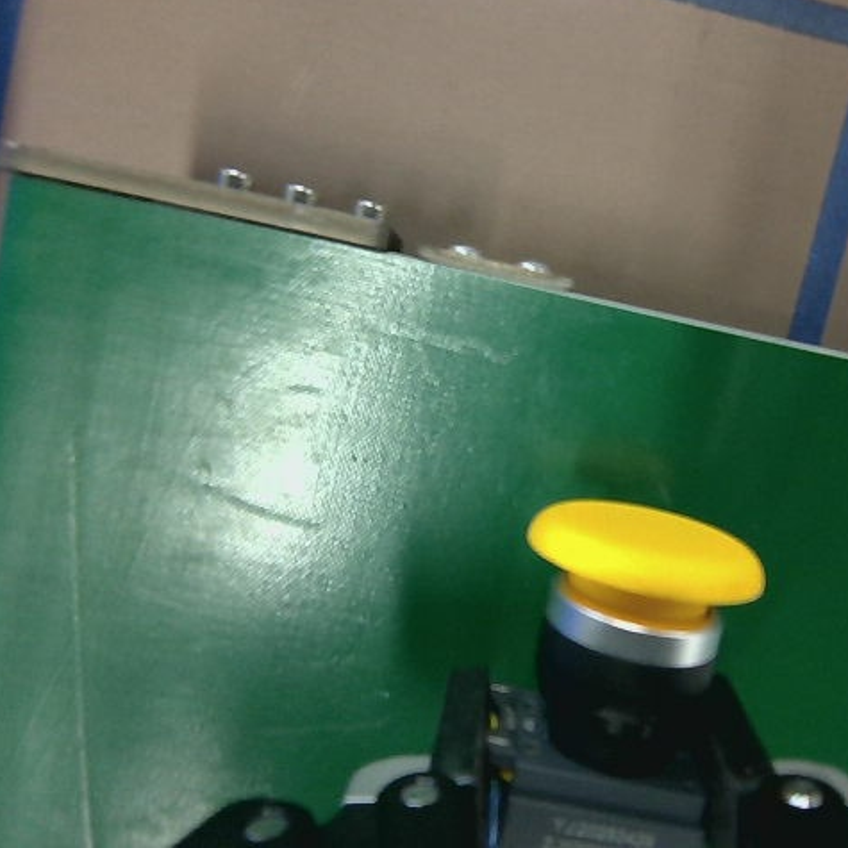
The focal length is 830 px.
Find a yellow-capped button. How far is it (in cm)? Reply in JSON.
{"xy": [641, 563], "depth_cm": 13.5}
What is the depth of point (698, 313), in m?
0.241
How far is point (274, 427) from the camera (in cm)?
17.2
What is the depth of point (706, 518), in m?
0.178
